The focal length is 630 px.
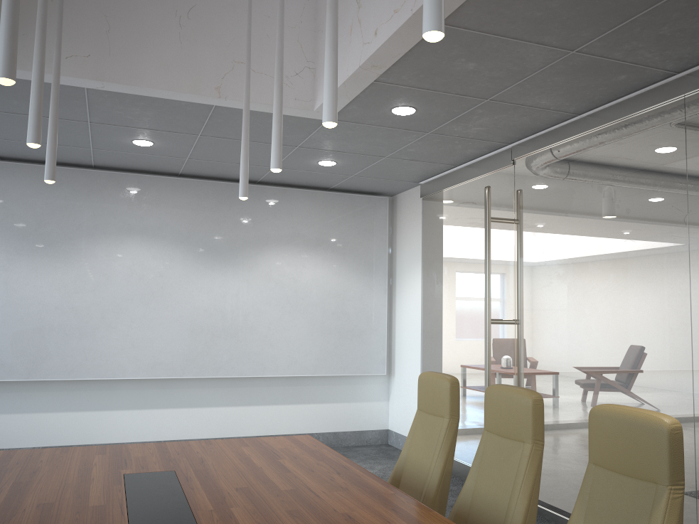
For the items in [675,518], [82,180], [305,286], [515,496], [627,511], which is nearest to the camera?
[675,518]

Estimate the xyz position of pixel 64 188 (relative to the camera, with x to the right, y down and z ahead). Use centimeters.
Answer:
(-333, -86, 738)

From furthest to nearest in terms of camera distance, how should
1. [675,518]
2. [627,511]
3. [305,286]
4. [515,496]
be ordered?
[305,286]
[515,496]
[627,511]
[675,518]

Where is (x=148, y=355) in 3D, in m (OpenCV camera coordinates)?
(-2.41, 1.13, 7.58)

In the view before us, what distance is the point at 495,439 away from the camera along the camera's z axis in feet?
10.9

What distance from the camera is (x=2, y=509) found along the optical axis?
2722mm

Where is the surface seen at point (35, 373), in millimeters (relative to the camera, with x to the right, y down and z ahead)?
(-3548, 1260, 7129)

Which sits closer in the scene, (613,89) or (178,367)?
(613,89)

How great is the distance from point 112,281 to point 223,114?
301cm

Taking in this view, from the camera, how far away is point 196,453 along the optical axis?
389 cm

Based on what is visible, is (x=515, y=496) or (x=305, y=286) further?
(x=305, y=286)

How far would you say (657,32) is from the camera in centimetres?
382

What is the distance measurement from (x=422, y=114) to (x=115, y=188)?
13.4 ft

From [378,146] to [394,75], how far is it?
74.3 inches

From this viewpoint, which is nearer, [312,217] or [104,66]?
[104,66]

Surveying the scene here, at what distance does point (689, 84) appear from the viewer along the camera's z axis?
172 inches

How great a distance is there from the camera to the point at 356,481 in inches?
129

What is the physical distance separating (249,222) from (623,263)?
4.75 m

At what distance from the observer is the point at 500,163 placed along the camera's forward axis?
6490 mm

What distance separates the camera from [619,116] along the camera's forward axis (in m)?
4.97

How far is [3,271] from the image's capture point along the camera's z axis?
23.3ft

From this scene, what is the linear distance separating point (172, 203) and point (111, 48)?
3150 millimetres

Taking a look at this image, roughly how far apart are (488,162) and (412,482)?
3843 mm
